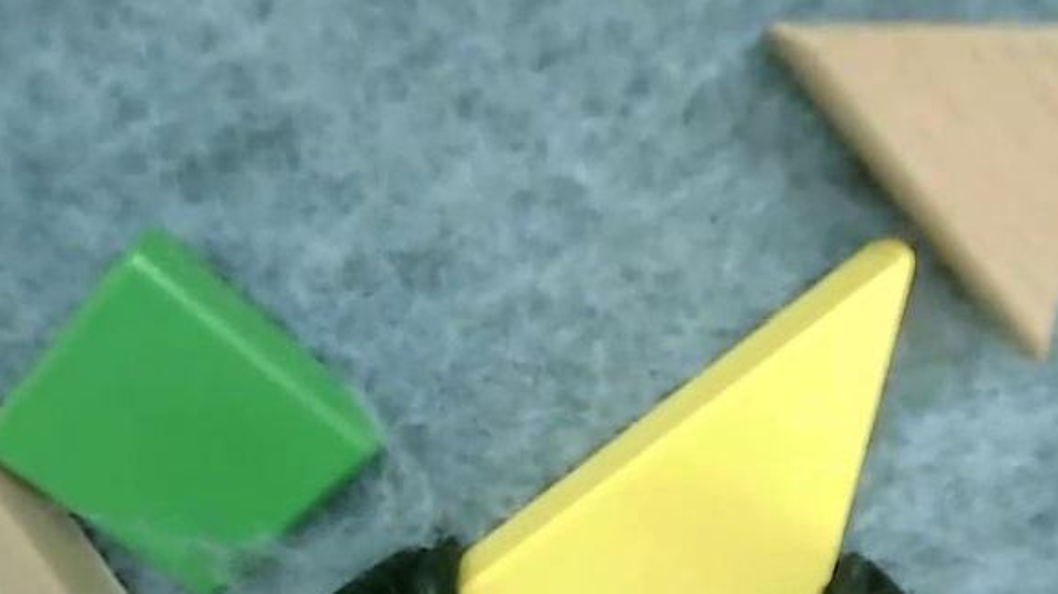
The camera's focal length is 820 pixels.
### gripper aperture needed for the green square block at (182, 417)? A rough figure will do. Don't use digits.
thirty-four millimetres

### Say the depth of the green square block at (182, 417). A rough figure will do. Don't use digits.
ninety-six millimetres

